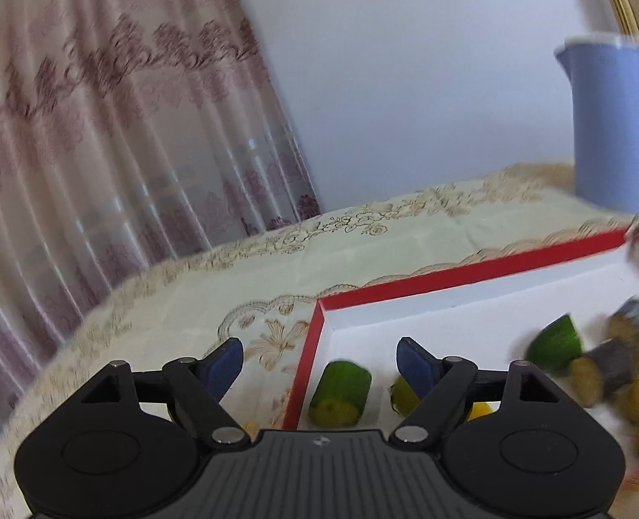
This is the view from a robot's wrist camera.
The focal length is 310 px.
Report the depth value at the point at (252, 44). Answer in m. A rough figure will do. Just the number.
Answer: 1.01
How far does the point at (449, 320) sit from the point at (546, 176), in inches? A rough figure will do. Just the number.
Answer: 15
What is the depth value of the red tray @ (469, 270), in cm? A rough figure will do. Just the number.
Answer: 23
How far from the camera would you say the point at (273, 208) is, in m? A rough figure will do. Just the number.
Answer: 1.18
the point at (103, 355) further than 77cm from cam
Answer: No
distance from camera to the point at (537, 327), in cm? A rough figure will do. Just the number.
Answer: 19
